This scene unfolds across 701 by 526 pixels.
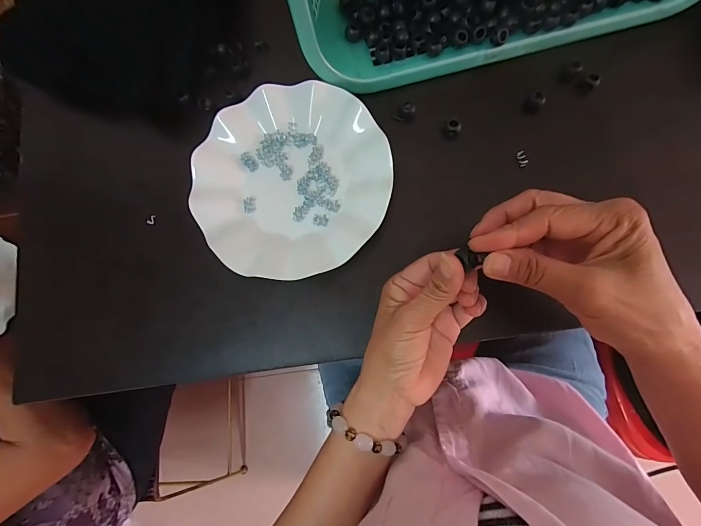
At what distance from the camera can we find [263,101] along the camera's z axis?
1.105 ft

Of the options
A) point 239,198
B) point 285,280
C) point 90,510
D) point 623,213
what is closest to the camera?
point 623,213

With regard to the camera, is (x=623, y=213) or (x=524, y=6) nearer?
(x=623, y=213)

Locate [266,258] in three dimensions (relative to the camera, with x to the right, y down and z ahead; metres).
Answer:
(-0.077, -0.004, 0.314)

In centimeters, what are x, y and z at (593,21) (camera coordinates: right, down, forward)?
(22.3, -22.2, 31.5)

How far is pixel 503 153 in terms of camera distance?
321 mm

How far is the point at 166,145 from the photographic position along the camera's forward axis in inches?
14.40

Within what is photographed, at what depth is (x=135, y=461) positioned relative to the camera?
2.077 ft

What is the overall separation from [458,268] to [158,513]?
124.4 cm

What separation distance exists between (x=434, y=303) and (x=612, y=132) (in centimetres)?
25.7

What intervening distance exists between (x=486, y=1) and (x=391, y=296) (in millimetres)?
278

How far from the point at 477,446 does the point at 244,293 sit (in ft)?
0.777

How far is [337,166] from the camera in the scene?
33.2cm

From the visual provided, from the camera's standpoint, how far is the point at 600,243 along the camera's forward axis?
0.197 meters

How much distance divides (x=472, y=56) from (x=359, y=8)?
12.0 centimetres

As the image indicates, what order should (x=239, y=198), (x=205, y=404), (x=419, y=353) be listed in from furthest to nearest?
1. (x=205, y=404)
2. (x=239, y=198)
3. (x=419, y=353)

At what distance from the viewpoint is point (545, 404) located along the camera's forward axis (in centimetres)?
36.8

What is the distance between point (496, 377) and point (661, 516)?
15.8 centimetres

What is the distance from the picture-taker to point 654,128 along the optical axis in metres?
0.319

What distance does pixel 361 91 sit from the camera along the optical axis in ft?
1.072

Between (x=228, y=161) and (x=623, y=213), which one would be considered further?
(x=228, y=161)

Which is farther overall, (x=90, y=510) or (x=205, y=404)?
(x=205, y=404)

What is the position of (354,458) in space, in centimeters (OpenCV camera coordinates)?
(0.3, 15.1, 26.5)
